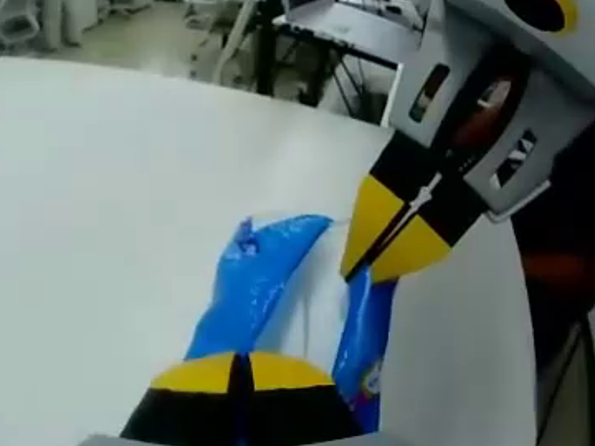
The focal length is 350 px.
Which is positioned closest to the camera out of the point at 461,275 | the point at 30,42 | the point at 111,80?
the point at 461,275

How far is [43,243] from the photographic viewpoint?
279mm

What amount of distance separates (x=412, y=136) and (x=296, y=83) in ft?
8.147

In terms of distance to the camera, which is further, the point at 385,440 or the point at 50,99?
the point at 50,99

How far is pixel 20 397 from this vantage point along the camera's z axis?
0.585 feet

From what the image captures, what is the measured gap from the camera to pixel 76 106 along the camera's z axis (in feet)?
1.499

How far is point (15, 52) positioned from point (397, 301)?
11.158 ft

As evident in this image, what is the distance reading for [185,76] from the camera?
90.79 inches

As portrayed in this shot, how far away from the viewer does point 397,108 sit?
13.6 cm

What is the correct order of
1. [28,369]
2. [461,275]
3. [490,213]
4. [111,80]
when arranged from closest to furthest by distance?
[490,213] → [28,369] → [461,275] → [111,80]

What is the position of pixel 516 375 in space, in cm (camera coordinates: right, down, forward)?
(22.3, 15.2, 27.3)

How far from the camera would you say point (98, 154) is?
1.264 ft

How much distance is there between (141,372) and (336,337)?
16.6cm

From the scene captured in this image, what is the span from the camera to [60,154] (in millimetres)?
372

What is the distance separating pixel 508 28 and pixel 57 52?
3.655 m

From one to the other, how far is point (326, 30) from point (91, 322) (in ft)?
1.875

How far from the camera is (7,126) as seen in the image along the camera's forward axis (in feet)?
1.295

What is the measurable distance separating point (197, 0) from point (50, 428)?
2.366 m

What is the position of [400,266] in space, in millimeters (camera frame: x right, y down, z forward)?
(44, 19, 143)

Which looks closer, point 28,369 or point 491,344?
point 28,369

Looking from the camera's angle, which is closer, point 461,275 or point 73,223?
point 73,223

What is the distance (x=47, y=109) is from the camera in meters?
0.440

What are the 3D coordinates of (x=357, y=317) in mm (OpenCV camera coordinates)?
(26, 40, 143)
